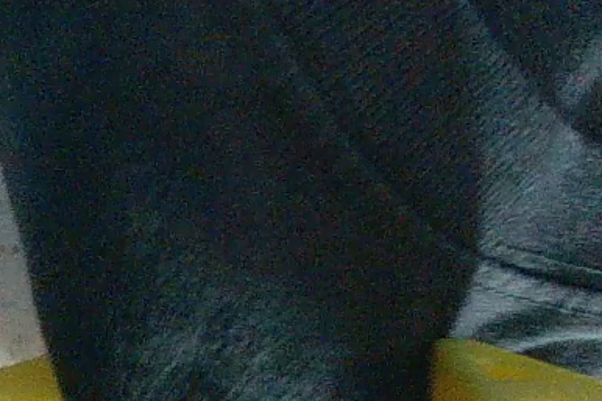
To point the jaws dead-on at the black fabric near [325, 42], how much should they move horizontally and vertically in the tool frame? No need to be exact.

0.00 m to the right, 0.05 m up.

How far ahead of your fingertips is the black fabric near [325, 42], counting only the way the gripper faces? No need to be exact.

0.02 m.

